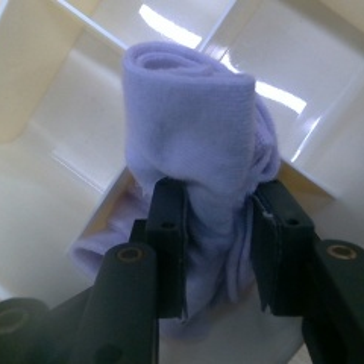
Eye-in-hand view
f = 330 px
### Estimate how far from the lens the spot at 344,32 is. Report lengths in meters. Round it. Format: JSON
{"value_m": 0.13}

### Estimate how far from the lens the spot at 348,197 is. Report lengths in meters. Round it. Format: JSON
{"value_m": 0.09}

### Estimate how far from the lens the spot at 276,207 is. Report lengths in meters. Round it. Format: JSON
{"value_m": 0.08}

